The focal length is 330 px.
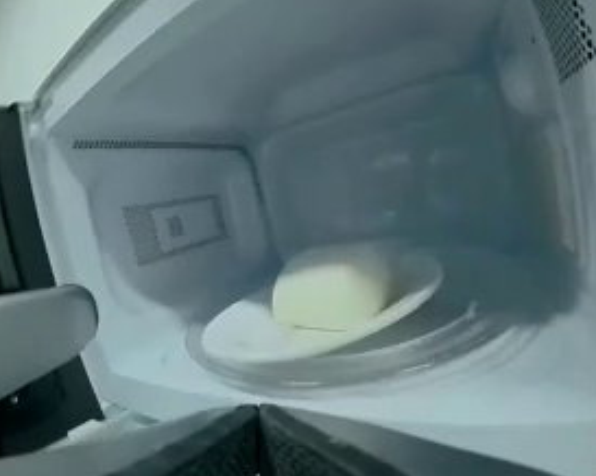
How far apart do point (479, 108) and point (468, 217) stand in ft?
0.34

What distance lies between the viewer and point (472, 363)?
0.437ft

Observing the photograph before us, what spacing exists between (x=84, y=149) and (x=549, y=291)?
0.32m

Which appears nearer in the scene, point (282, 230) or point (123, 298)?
point (123, 298)

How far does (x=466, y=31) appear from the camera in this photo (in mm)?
202

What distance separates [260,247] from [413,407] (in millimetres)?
305

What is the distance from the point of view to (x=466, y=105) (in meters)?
0.29

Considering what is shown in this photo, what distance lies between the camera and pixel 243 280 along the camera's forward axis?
36.3cm

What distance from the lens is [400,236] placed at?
35.8 centimetres

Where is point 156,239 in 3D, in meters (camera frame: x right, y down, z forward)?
(-0.130, 0.000, 0.285)

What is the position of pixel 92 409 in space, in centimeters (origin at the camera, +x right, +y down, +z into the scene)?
(-14.4, 12.2, 19.0)

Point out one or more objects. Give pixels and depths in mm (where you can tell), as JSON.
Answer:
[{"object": "round tray", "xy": [514, 319], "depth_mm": 159}, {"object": "plate", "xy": [239, 335]}]

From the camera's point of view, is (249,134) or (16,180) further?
(249,134)

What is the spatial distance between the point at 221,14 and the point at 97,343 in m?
0.21

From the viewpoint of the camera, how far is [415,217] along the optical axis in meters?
0.34

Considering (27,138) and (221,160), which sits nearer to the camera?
(27,138)

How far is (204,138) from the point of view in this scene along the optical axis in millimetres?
326

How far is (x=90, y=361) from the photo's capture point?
0.19 m
